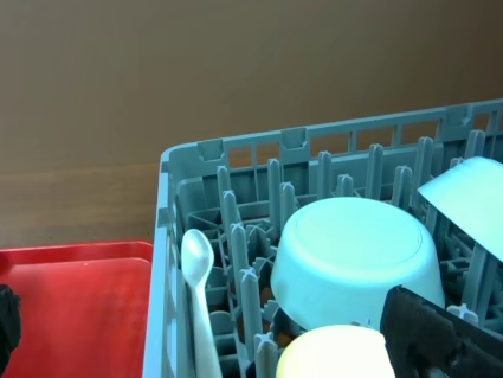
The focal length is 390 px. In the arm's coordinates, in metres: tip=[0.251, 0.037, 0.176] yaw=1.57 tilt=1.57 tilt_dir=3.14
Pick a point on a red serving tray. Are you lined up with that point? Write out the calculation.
Red serving tray: at (81, 283)
Spot straight below the gripper: below the image
Error right in the image ≈ -0.148 m
Error up in the image ≈ 0.234 m
Image right, in the arm's axes = (cos(yaw), sin(yaw)) = (cos(1.57), sin(1.57)) = (0.001, 1.000)
Image up, in the arm's axes = (-sin(yaw), cos(yaw)) = (-1.000, 0.001)
Move = error right × image right + error up × image up = -0.148 × (0.001, 1.000) + 0.234 × (-1.000, 0.001) = (-0.234, -0.148) m
Goal = tip + move = (0.251, 0.037) + (-0.234, -0.148) = (0.017, -0.111) m
Length of the move = √((-0.234)² + (-0.148)²) = 0.277 m
Lined up (within 0.02 m)? 0.277 ≥ 0.02, so no
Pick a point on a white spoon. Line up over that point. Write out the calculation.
White spoon: at (197, 255)
Spot straight below the gripper: below the image
Error right in the image ≈ -0.020 m
Error up in the image ≈ 0.190 m
Image right, in the arm's axes = (cos(yaw), sin(yaw)) = (cos(1.57), sin(1.57)) = (0.001, 1.000)
Image up, in the arm's axes = (-sin(yaw), cos(yaw)) = (-1.000, 0.001)
Move = error right × image right + error up × image up = -0.020 × (0.001, 1.000) + 0.190 × (-1.000, 0.001) = (-0.190, -0.020) m
Goal = tip + move = (0.251, 0.037) + (-0.190, -0.020) = (0.061, 0.017) m
Length of the move = √((-0.190)² + (-0.020)²) = 0.191 m
Already lined up (within 0.02 m)? 0.191 ≥ 0.02, so no
